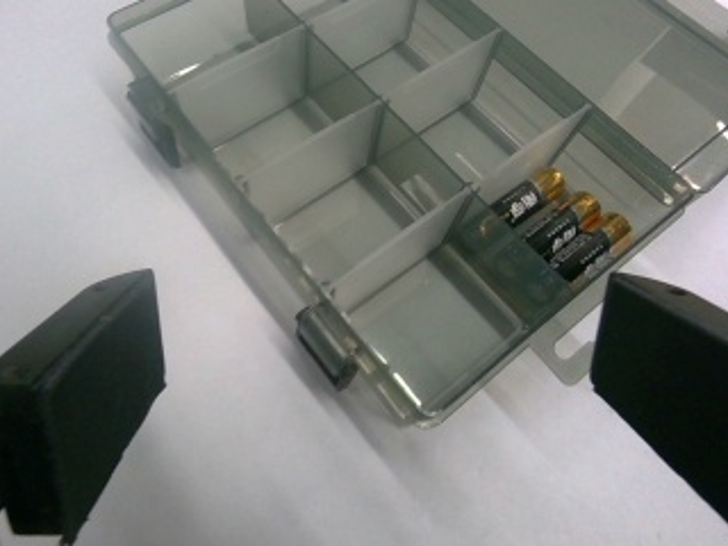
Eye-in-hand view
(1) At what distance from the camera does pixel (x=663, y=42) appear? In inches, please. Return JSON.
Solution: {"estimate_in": 10.5}
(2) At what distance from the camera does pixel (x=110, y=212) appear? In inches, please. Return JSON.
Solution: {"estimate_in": 7.9}
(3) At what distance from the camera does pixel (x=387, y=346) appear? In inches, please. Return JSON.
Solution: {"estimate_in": 7.5}
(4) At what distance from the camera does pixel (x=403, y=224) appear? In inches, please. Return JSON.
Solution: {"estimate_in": 8.3}
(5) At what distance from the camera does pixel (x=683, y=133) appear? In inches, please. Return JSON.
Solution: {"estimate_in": 9.6}
